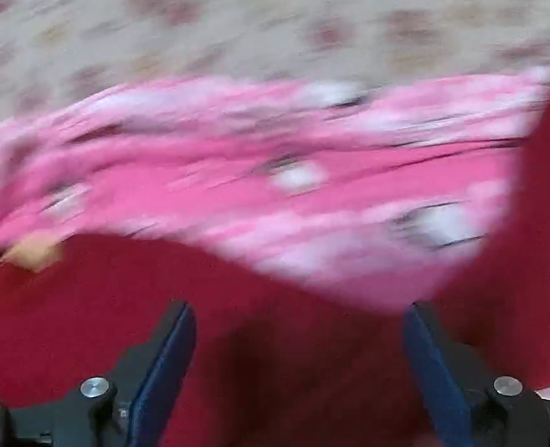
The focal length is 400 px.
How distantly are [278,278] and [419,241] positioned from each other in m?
0.090

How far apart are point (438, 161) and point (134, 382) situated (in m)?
0.254

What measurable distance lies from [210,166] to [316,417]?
0.617 feet

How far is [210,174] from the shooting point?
278 mm

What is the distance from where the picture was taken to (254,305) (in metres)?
0.203

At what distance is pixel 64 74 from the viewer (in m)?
0.288

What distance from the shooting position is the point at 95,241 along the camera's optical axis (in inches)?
10.50

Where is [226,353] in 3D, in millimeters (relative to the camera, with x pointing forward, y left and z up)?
(184, 24, -63)

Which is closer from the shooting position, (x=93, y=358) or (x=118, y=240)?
(x=93, y=358)

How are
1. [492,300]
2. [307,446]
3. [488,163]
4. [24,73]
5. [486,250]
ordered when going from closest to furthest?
[307,446], [492,300], [486,250], [488,163], [24,73]

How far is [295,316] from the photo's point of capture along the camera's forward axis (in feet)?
0.633

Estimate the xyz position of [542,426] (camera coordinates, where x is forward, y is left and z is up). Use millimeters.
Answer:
(54, -50, -39)

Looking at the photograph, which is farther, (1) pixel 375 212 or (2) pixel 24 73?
(2) pixel 24 73

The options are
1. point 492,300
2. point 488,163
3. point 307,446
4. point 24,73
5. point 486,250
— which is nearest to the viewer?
point 307,446

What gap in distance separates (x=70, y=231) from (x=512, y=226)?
1.054ft

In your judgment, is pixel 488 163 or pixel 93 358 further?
pixel 488 163

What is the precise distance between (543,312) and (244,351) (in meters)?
0.154

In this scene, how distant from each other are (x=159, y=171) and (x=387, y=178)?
0.546ft

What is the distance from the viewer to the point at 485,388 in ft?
0.229

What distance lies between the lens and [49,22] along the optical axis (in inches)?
10.80

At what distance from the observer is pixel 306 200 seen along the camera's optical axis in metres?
0.266

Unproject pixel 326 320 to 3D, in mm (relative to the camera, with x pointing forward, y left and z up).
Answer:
(188, -25, -48)

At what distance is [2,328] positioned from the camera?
0.732 ft
